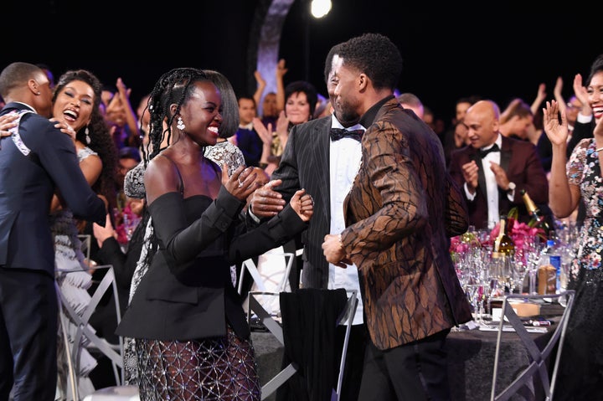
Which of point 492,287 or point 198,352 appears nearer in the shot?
point 198,352

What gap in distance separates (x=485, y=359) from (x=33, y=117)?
2242mm

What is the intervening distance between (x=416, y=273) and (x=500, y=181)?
3.01 metres

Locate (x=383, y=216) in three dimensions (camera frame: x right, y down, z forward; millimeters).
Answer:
(256, 49, 2424)

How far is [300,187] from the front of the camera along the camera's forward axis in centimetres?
338

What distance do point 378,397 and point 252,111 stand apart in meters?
5.23

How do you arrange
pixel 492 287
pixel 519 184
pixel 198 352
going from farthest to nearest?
pixel 519 184 > pixel 492 287 > pixel 198 352

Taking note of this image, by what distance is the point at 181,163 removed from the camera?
2504 mm

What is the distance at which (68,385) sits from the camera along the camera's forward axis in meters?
4.30

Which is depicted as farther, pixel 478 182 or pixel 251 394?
pixel 478 182

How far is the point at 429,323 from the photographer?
253 cm

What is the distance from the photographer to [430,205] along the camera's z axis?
2.62 m

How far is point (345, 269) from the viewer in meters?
3.18

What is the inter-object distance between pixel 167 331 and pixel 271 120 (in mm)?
5573

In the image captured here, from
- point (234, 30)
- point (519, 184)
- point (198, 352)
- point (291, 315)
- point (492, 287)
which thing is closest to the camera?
point (198, 352)

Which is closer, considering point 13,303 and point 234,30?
point 13,303

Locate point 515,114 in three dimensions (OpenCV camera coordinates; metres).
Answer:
(2.12, -0.85, 7.72)

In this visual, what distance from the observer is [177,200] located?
2371 mm

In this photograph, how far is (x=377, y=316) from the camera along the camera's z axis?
2.62 m

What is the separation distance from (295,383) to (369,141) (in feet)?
3.37

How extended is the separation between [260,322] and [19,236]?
1120 mm

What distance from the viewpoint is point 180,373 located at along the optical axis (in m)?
2.33

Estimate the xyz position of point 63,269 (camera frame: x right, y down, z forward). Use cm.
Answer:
(-117, 34, 384)
